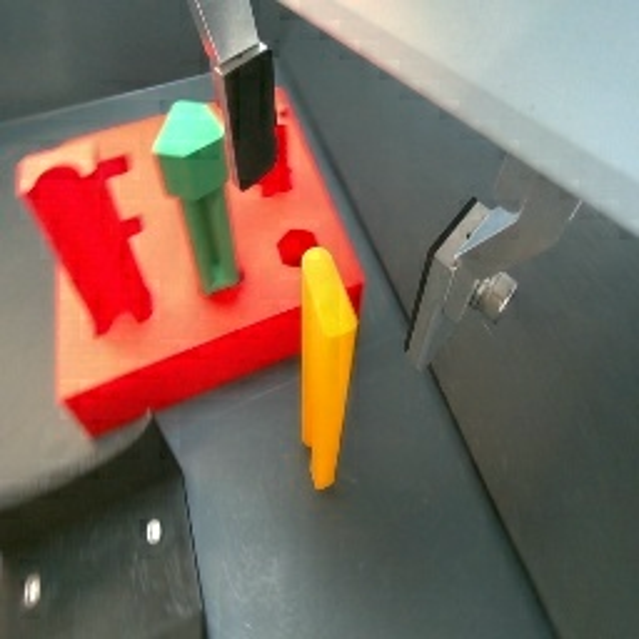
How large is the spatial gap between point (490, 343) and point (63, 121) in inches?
20.67

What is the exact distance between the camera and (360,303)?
1.080ft

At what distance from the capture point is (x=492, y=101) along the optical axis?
6.9cm

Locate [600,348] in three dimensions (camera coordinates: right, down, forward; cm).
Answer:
(18.1, 1.4, 24.3)

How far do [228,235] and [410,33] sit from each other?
0.215 meters

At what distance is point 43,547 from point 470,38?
1.049 feet

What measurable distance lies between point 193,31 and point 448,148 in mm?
362

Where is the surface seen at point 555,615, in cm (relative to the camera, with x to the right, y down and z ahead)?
(15.2, 13.9, 24.1)

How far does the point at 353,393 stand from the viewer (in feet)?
1.056

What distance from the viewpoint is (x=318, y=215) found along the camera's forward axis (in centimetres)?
34.2

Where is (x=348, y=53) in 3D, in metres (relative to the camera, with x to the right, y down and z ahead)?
(0.042, -0.231, 0.448)

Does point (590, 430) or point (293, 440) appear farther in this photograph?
point (293, 440)

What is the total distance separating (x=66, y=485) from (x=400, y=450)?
0.227 m

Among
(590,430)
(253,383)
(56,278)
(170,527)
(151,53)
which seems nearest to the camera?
(590,430)

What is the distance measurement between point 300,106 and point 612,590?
0.469 meters

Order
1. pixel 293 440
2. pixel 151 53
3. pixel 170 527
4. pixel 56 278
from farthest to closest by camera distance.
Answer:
pixel 151 53 > pixel 56 278 > pixel 293 440 > pixel 170 527

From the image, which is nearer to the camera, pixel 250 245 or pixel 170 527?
pixel 170 527

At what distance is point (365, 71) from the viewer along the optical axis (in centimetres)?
42.4

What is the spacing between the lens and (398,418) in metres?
0.312

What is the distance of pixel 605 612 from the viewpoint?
22.5cm

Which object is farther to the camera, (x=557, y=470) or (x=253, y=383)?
(x=253, y=383)

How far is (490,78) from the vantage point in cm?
6.8

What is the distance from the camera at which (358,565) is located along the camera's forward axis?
26.3 cm
